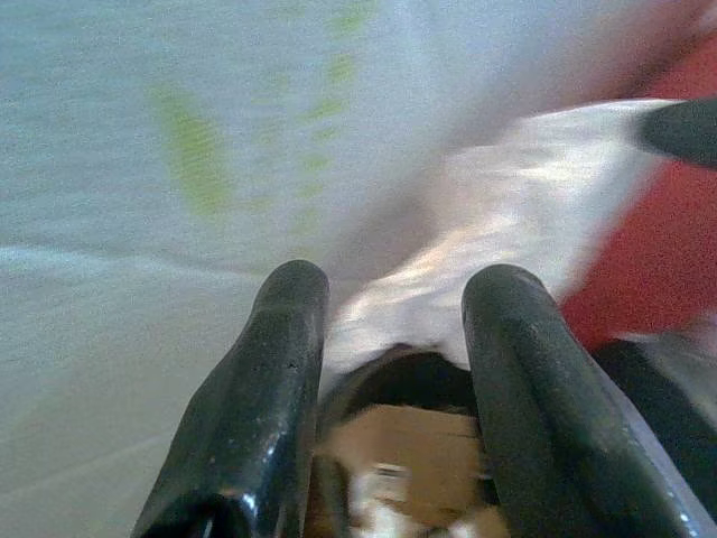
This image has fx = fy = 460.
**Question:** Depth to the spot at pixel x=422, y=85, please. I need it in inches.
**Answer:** 6.5 inches

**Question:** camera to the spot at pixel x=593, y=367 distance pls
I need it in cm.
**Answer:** 6.5 centimetres

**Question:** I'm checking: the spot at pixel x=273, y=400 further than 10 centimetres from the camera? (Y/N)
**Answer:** N

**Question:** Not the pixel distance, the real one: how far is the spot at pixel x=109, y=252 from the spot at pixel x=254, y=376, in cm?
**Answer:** 8.0 centimetres

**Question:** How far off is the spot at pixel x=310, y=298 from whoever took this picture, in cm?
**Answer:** 8.6 centimetres

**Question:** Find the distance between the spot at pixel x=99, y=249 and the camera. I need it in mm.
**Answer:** 117 millimetres

